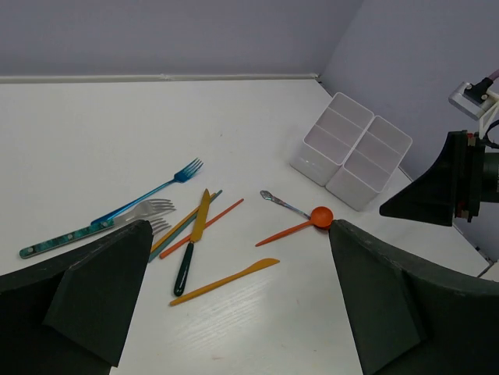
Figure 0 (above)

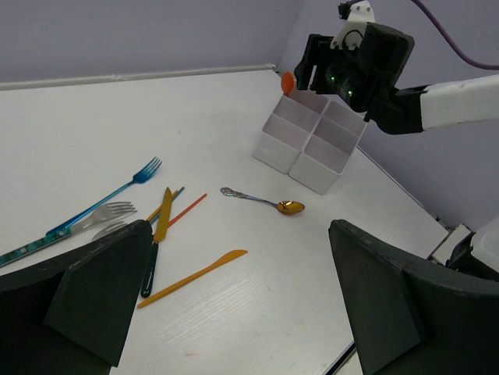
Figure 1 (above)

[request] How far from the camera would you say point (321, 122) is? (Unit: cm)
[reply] 65.4 centimeters
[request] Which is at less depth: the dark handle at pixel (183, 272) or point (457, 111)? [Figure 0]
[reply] the dark handle at pixel (183, 272)
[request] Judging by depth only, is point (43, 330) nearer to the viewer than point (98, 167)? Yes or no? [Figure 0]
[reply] yes
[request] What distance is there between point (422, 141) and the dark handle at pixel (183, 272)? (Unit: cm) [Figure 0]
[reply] 71.8 centimeters
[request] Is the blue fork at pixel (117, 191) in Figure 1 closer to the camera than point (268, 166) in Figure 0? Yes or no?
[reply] yes
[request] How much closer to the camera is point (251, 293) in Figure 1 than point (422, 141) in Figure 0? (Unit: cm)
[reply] 35.0 centimeters
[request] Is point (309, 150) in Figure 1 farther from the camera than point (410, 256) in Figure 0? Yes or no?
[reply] yes
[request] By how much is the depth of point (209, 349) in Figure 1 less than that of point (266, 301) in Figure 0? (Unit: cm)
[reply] 6.1 centimeters
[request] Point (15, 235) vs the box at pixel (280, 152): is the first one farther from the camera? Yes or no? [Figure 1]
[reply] no
